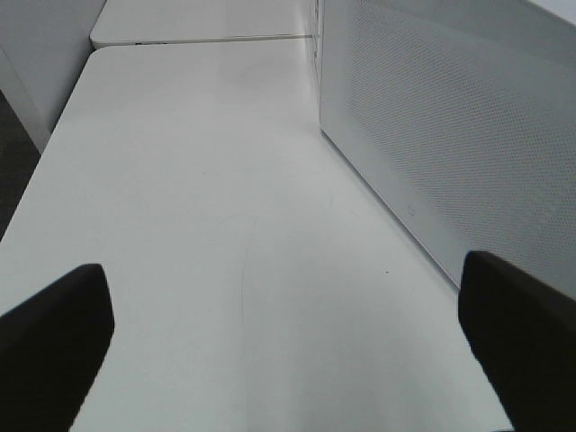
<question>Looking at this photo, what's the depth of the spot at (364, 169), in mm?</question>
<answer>That's 488 mm.</answer>
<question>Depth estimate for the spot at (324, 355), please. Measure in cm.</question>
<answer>37.6 cm.</answer>
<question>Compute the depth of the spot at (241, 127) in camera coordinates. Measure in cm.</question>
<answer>Somewhere near 57.1 cm.</answer>
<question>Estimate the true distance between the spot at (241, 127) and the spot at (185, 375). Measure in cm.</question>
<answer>approx 31.2 cm</answer>
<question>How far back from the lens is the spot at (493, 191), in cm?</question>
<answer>I'd say 31.8 cm.</answer>
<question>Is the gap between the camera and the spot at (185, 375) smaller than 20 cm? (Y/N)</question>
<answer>N</answer>
